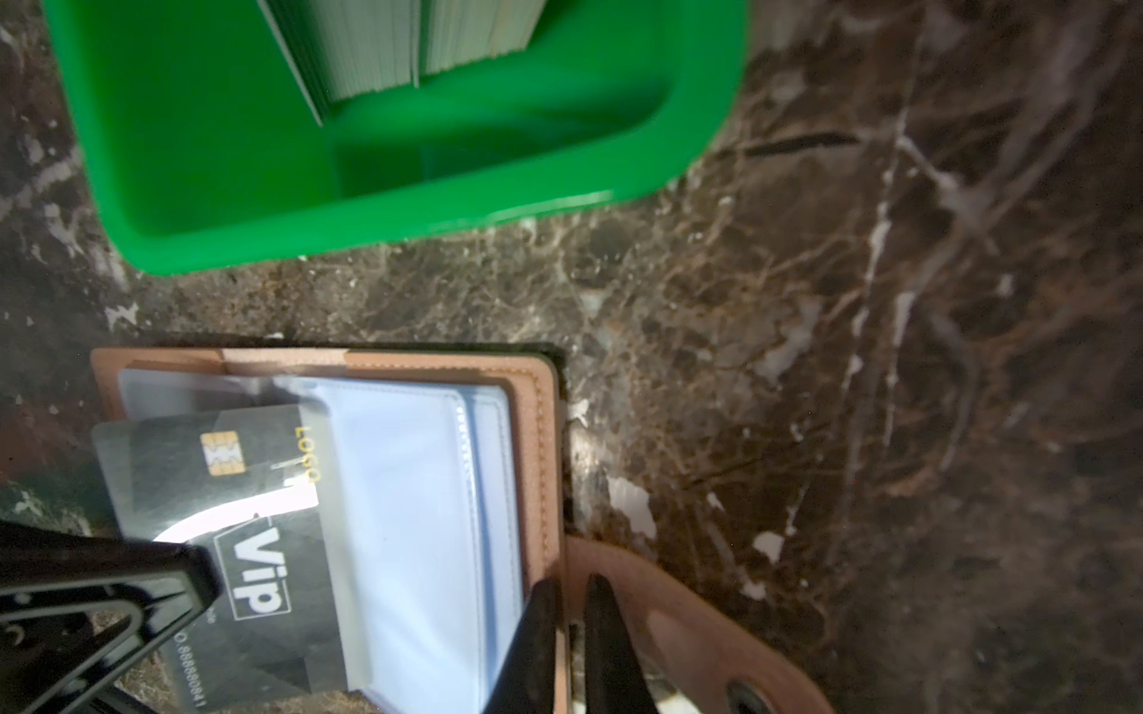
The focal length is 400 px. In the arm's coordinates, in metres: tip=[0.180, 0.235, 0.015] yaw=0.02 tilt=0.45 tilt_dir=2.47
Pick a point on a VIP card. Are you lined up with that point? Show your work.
VIP card: at (247, 537)
Going straight down, the gripper lands at: (570, 584)
Gap right in the picture ≈ -0.085 m
Gap up in the picture ≈ 0.006 m
Picture right, in the arm's axes = (cos(yaw), sin(yaw)) = (cos(0.02), sin(0.02)) = (1.000, 0.020)
Picture up, in the arm's axes = (-sin(yaw), cos(yaw)) = (-0.020, 1.000)
Move = gap right × picture right + gap up × picture up = -0.085 × (1.000, 0.020) + 0.006 × (-0.020, 1.000) = (-0.085, 0.004) m
Target = tip + move = (0.180, 0.235) + (-0.085, 0.004) = (0.095, 0.239) m
Length of the move = √((-0.085)² + 0.004²) = 0.085 m
Lined up (within 0.02 m)? 0.085 ≥ 0.02, so no
